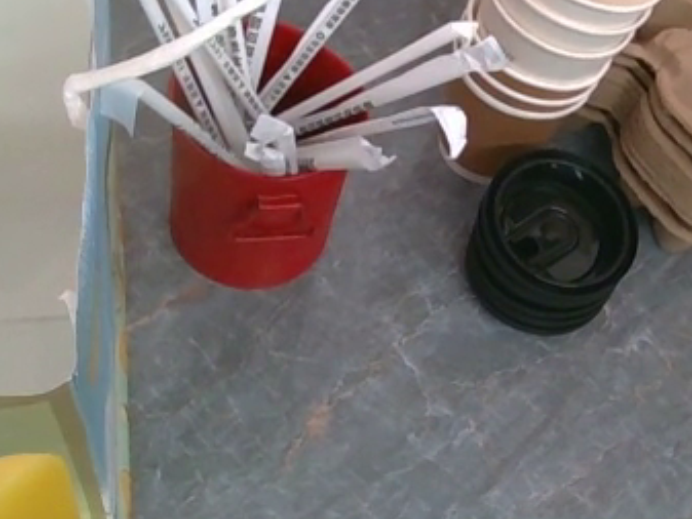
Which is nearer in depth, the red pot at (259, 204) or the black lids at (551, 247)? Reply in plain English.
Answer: The closer one is the red pot.
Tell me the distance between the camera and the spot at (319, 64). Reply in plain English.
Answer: It's about 416 mm away.
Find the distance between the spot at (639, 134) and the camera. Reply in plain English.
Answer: Looks like 475 mm.
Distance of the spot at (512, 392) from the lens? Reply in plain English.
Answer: About 463 mm.
